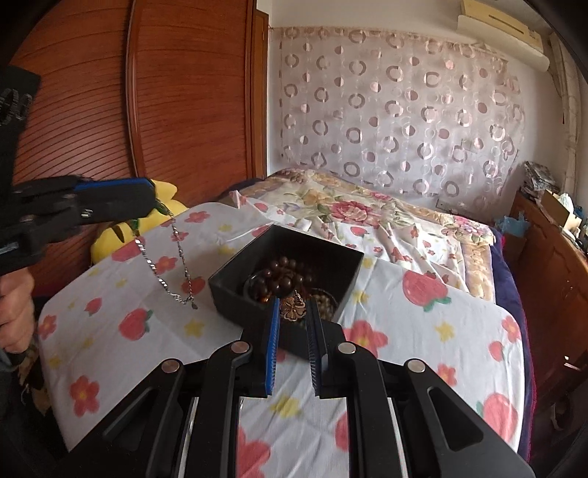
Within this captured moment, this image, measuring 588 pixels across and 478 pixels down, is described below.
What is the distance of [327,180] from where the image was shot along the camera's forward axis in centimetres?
133.2

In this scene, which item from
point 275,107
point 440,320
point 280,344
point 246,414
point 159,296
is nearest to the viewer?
point 246,414

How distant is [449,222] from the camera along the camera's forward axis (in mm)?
1009

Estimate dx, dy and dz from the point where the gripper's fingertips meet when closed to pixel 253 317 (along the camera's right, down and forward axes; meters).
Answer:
(-0.039, 0.029, 0.078)

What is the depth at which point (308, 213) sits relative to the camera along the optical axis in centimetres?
102.8

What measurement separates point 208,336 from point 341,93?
6.754ft

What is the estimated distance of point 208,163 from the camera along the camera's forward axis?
1.028 meters

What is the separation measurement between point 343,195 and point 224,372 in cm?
124.1

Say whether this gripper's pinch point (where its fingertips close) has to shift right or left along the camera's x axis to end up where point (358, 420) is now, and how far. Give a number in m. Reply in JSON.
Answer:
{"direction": "right", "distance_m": 0.016}

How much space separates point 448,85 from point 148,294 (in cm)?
213.8

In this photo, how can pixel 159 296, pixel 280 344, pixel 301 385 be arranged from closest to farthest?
pixel 301 385 → pixel 280 344 → pixel 159 296

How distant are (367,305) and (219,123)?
1112mm

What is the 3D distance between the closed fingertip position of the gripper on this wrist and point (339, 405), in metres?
0.121

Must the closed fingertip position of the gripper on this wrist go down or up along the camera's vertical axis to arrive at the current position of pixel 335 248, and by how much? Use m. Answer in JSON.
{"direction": "up", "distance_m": 0.036}

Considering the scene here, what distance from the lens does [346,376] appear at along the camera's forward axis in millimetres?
68

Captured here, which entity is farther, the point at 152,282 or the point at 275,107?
the point at 275,107

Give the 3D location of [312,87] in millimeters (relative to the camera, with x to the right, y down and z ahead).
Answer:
(180, -1457, 1677)

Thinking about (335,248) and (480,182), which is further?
(480,182)

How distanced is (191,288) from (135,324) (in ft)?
0.313

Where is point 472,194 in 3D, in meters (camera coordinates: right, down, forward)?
(1.531, -0.456, 1.453)

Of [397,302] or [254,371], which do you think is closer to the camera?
[254,371]

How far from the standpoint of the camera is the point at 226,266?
0.238 m

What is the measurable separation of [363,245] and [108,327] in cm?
81.3

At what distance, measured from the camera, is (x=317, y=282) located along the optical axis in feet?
0.932

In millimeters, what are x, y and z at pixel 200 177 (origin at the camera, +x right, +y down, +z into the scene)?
(-457, -349, 1011)

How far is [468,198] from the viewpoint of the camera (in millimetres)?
1482

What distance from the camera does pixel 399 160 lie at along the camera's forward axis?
1697 mm
